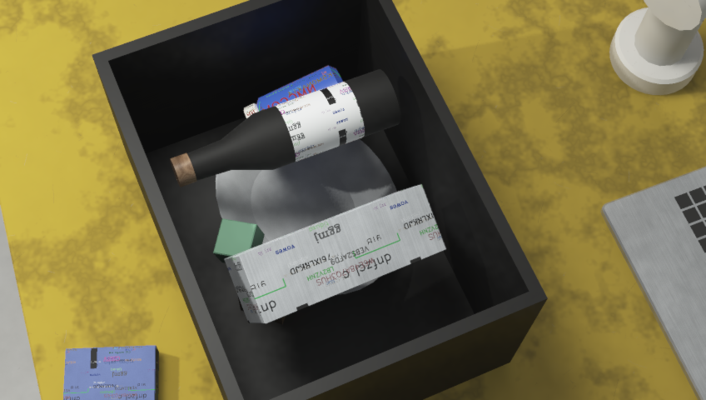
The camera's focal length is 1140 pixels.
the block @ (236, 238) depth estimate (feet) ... 4
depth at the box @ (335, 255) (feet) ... 4
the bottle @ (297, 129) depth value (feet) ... 4
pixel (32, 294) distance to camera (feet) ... 4
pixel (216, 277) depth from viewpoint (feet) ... 4
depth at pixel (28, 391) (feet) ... 7
